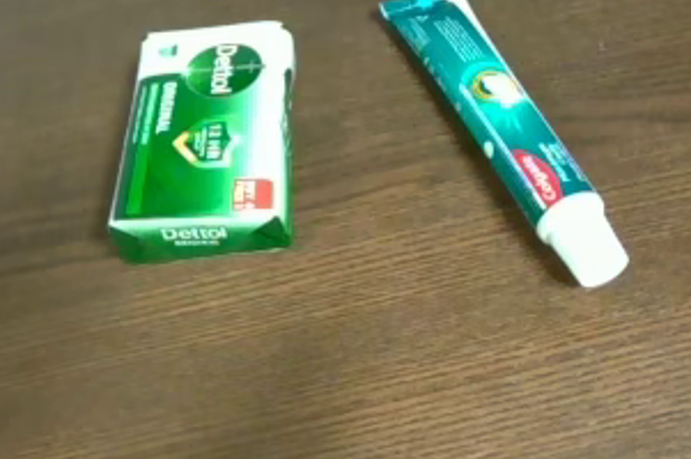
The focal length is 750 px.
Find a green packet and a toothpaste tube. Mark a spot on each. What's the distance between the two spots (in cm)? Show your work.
Green packet: pixel (198, 205), depth ≈ 23.7 cm
Toothpaste tube: pixel (435, 19), depth ≈ 29.3 cm
Difference in the image plane ≈ 11.1 cm
Depth difference = 29.3 - 23.7 = 5.6 cm
Total distance = √(difference in the image plane² + depth difference²) = √(11.1² + 5.6²) = 12.4 cm
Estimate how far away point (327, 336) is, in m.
0.235
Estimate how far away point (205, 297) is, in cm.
24.7
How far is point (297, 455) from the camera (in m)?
0.215
